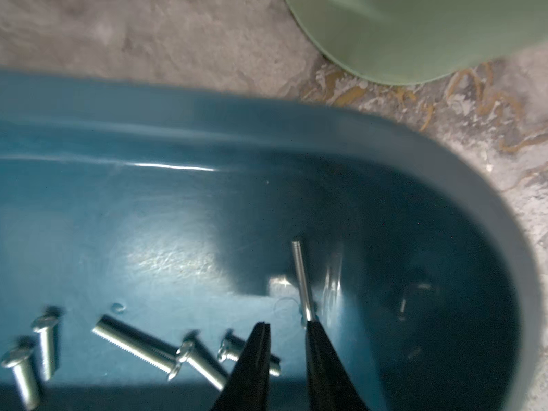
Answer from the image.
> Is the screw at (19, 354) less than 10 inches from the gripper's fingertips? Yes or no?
Yes
